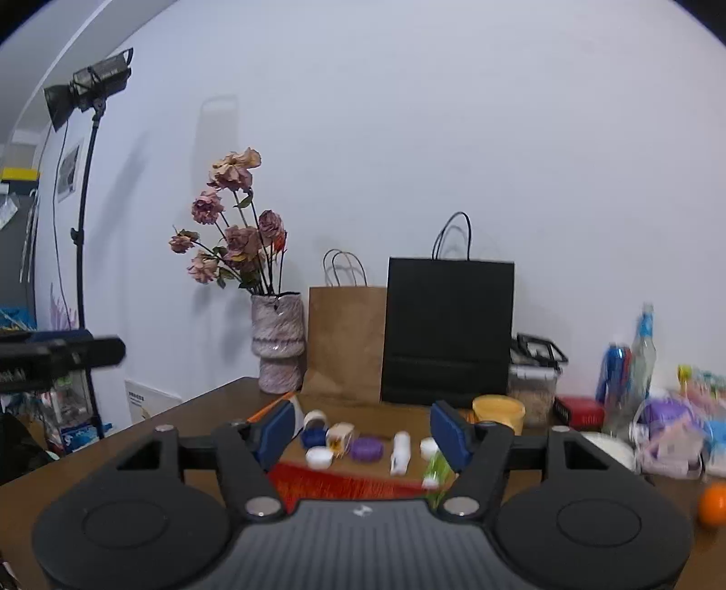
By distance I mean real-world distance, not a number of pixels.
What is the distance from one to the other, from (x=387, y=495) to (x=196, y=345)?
0.917 m

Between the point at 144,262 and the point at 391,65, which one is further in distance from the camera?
the point at 144,262

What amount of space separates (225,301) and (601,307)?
102.1 cm

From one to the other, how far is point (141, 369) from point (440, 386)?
120.7 centimetres

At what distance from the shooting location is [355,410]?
60.3 cm

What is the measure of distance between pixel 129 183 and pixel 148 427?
113.1 centimetres

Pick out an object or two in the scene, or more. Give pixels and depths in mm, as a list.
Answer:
- wooden table (204, 409): 692 mm

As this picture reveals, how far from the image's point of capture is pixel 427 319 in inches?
26.19

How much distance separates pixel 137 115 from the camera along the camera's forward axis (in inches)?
41.13

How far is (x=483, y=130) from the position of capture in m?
0.658

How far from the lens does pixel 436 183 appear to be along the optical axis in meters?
0.718

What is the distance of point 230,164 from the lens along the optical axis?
52.8cm

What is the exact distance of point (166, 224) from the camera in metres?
1.027

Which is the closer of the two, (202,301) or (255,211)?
(255,211)

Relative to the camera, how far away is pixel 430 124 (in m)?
0.696

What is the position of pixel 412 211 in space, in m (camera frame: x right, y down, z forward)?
(0.111, -0.269, 0.748)

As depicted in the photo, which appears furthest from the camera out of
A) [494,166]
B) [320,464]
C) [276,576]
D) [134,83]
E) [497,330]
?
[134,83]

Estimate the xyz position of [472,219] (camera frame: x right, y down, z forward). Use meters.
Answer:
(0.243, -0.243, 0.706)
